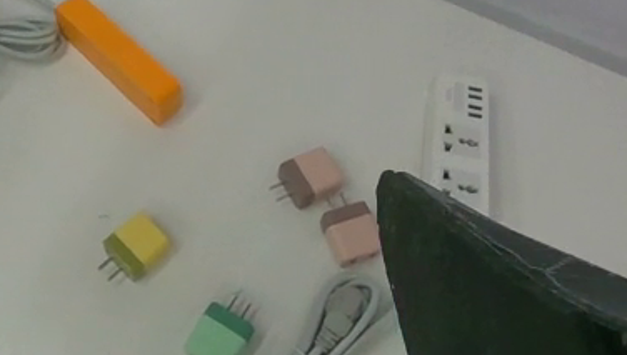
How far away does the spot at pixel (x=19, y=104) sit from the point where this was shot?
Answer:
~0.675 m.
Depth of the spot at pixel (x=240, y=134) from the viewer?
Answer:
~0.695 m.
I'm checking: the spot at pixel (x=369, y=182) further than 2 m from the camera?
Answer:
No.
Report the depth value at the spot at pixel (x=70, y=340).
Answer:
~0.590 m.
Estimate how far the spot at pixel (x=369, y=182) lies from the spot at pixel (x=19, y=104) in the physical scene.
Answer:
~0.348 m.
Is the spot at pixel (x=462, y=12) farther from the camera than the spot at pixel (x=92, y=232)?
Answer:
Yes.
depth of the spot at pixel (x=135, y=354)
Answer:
~0.593 m.
